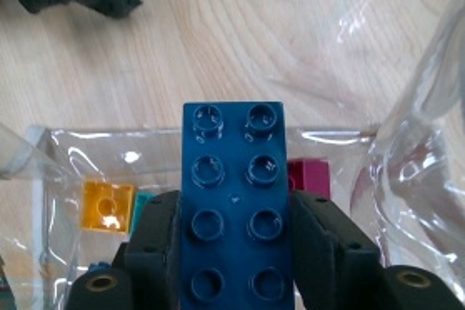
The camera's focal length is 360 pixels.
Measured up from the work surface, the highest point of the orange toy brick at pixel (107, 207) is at 2.4 centimetres.
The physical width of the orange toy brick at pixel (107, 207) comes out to 3.3 centimetres.
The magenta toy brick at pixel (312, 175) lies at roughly 22.6 centimetres from the camera.
